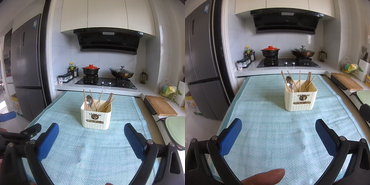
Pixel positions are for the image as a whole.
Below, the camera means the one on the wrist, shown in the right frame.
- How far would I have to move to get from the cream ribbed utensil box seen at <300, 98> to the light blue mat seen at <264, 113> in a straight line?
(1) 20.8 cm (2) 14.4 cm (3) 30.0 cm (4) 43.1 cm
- (1)
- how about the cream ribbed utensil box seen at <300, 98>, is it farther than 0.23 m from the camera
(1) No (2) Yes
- (2)
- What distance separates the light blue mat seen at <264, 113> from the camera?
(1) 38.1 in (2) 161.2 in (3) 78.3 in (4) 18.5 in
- (4)
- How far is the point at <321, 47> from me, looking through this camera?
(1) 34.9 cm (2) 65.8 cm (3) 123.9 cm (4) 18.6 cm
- (3)
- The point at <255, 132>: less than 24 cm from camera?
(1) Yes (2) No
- (2)
